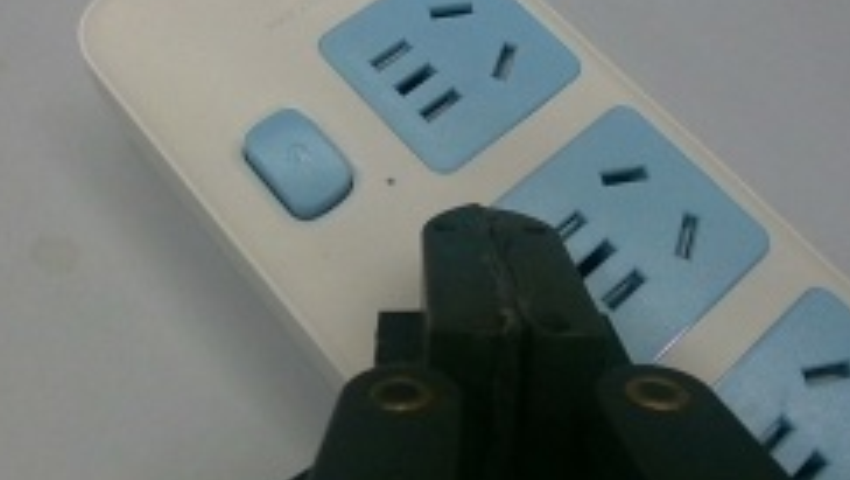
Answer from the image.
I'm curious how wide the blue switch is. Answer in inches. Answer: Approximately 0.5in
